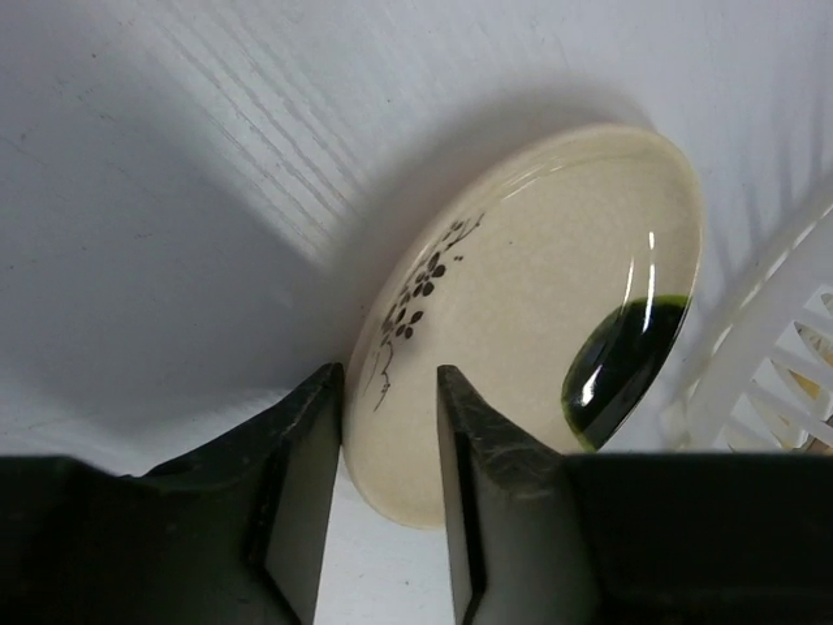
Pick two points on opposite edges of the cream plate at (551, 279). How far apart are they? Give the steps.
Real size ≈ 15.7 cm
Opposite edges: (380, 512), (665, 140)
Apparent size = sqrt((665 - 380)^2 + (512 - 140)^2) = 469 px
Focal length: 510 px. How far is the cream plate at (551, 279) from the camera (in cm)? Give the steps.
Distance = focal length * real size / apparent size = 510 * 15.7 / 469 = 17.1 cm
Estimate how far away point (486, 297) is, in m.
0.17
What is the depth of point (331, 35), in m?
0.11
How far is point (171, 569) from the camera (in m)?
0.06
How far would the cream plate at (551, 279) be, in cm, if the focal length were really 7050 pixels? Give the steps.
Distance = focal length * real size / apparent size = 7050 * 15.7 / 469 = 236.0 cm
